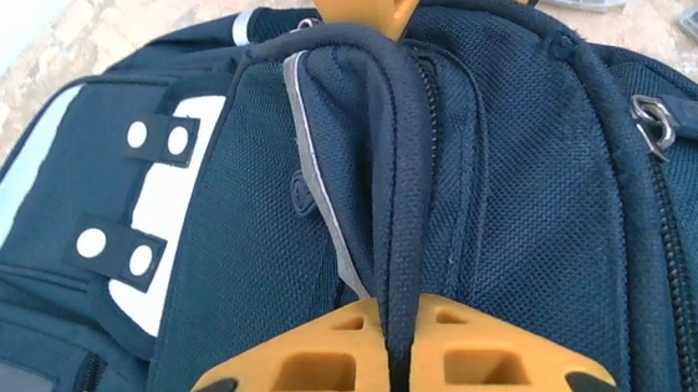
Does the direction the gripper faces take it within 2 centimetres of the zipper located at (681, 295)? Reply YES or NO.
NO.
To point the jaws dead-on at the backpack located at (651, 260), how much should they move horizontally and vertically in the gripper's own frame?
Right 5.0 centimetres, up 0.7 centimetres.
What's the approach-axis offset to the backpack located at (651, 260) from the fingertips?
Roughly 1.1 centimetres.
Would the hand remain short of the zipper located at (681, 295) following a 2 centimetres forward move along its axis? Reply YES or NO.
NO.
